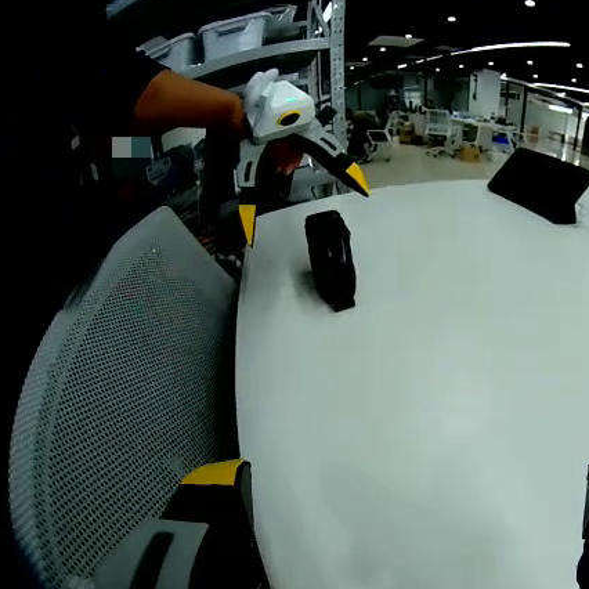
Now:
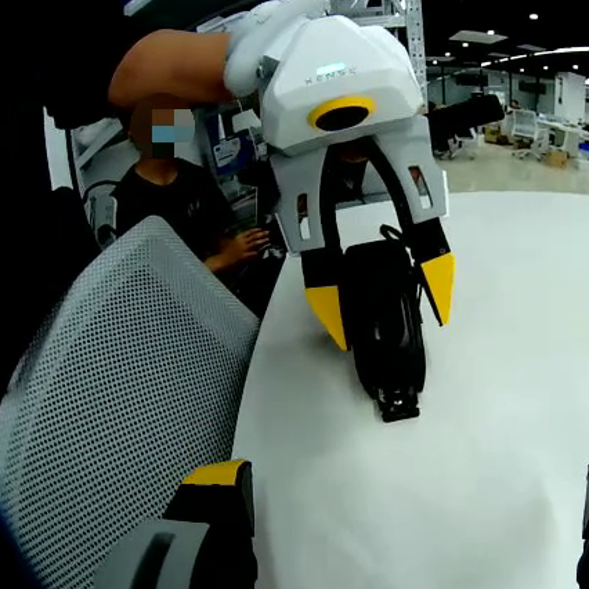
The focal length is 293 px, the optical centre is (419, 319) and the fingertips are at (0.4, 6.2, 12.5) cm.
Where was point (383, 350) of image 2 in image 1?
[333, 265]
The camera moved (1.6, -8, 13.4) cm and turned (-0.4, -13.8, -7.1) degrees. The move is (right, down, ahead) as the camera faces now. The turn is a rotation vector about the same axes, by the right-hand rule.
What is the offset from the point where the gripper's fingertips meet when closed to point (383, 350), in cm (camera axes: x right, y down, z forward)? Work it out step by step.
In image 1: (333, 265)
Lens distortion: small
With the camera's turn undone = (333, 265) rotated by (0.4, 13.8, 7.1) degrees = (413, 259)
Shift in y = 259 - 350 = -91 px
Pixels from centre = 259 - 319 = -60 px
Depth = (focal length × move down - pixels from centre × move ahead) / shift = (293 × (-8) - (-60) × 13.4) / (-91) = (-2344 - (-804)) / (-91) = -1540 / (-91) = 16.9 cm
Right of the camera = (x - centre x) × depth / focal length = (383 - 419) × 16.9 / 293 = -2.1 cm
Down from the camera = (y - centre y) × depth / focal length = (350 - 319) × 16.9 / 293 = 1.8 cm
Offset = (right, down, depth) - fingertips = (-2.1, 1.8, 16.9) - (0.4, 6.2, 12.5) = (-2.5, -4.4, 4.4) cm
Would the fingertips close on that exact spot? no
